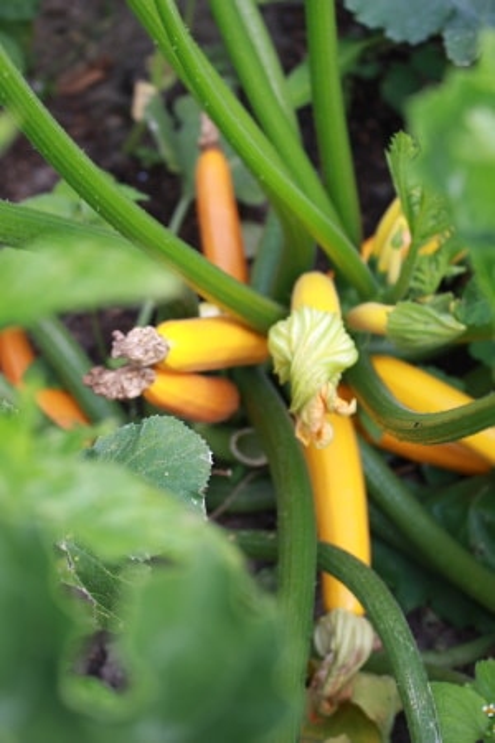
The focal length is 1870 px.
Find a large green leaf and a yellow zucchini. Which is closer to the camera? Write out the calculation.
Large green leaf: at (160, 456), depth ≈ 120.3 cm
Yellow zucchini: at (210, 344), depth ≈ 145.8 cm
Compare the depths: 120.3 < 145.8
Answer: large green leaf
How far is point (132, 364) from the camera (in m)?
1.428
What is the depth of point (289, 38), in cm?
195.0
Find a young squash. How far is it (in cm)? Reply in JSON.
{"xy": [218, 207], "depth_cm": 165.8}
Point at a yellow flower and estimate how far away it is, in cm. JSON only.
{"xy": [312, 369], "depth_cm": 135.9}
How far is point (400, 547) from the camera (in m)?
1.575
